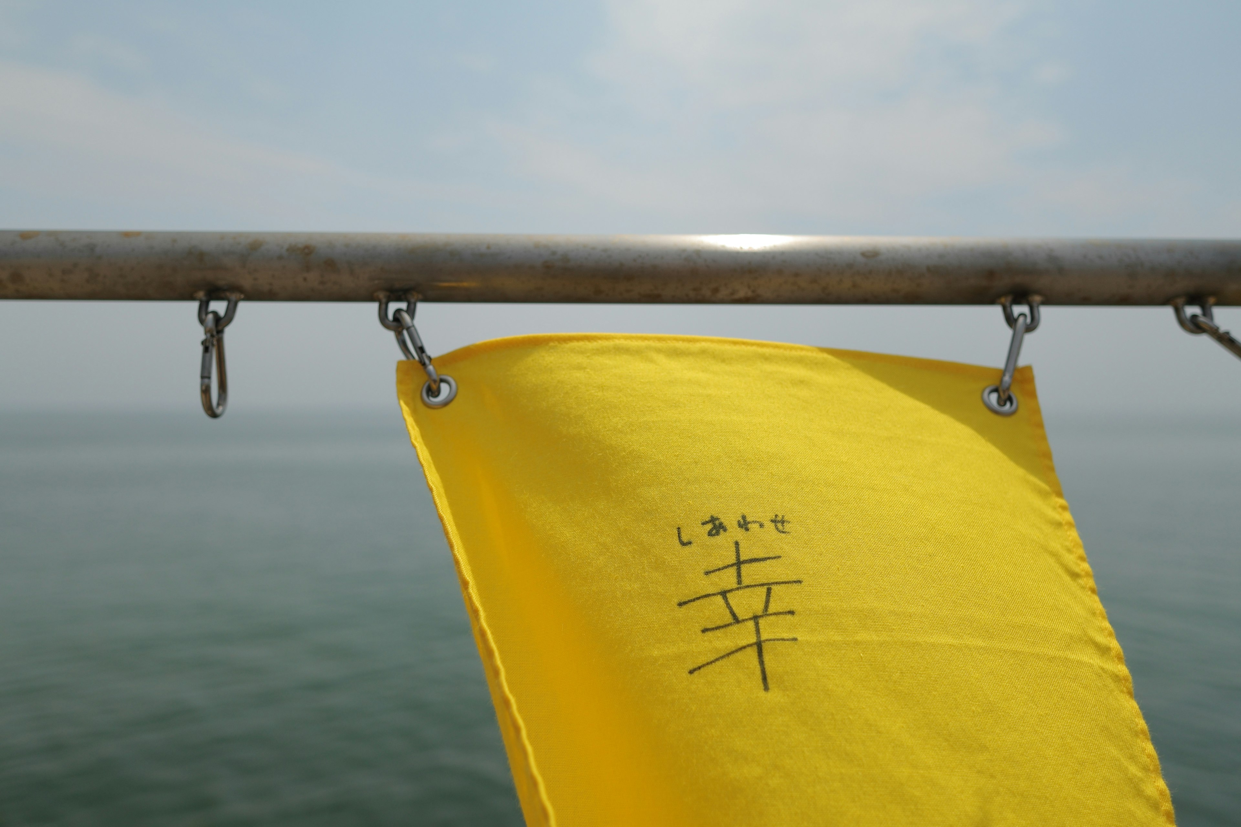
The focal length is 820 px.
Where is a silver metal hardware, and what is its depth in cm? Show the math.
Location: (215, 351)
Endpoints: (212, 418), (226, 293)
Span in pixels = √((226 − 212)² + (418 − 293)²) = 126 px
True span ≈ 7.3 cm
Depth = focal length × true span / span in pixels = 820 × 7.3 / 126 = 47.5 cm
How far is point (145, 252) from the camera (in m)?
0.461
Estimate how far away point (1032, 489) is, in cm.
47.1
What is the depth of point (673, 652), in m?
0.383
